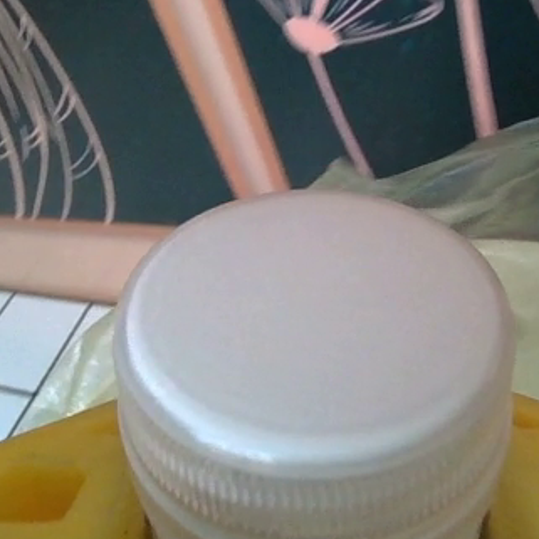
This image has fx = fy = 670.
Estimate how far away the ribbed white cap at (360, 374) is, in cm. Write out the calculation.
Physical size ≈ 3.5 cm
Edges: (118, 374), (509, 374)
Size in the image = 509 - 118 = 391 px
Depth = focal length * physical size / size in the image = 670 * 3.5 / 391 = 6.0 cm
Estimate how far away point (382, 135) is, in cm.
39.2
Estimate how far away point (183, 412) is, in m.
0.055
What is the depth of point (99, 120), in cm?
45.7
